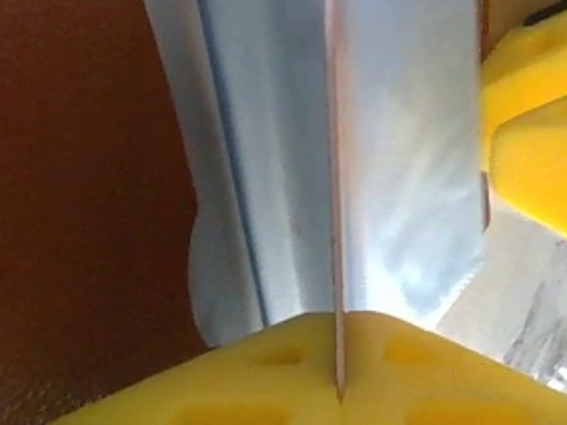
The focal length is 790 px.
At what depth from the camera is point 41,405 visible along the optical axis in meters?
0.103

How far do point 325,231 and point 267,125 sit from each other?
22 millimetres

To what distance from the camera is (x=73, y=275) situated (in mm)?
102

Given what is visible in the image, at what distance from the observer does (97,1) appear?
0.309 ft

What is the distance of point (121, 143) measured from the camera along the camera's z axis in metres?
0.103

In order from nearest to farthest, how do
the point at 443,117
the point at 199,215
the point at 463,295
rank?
the point at 199,215 < the point at 443,117 < the point at 463,295

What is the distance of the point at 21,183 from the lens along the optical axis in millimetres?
93

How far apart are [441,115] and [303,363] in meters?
0.075

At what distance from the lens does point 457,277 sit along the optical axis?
162mm

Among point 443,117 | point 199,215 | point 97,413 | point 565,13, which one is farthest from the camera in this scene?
point 565,13

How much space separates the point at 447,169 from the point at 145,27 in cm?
7.0

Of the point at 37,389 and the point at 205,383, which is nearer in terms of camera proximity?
the point at 205,383

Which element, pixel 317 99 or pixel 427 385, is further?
pixel 317 99

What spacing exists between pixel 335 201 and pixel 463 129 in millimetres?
43

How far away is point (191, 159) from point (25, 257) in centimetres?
2.7

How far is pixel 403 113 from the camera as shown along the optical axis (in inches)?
5.22

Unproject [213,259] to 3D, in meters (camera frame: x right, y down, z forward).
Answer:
(-0.010, 0.007, 0.121)

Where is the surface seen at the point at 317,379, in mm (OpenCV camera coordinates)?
(3, 16, 77)

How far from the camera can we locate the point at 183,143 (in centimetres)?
11.1

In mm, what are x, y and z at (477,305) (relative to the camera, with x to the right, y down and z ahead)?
(52, 25, 212)

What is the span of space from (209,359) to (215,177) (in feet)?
0.133

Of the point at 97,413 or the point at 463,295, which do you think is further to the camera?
the point at 463,295

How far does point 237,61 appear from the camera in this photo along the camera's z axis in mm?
109
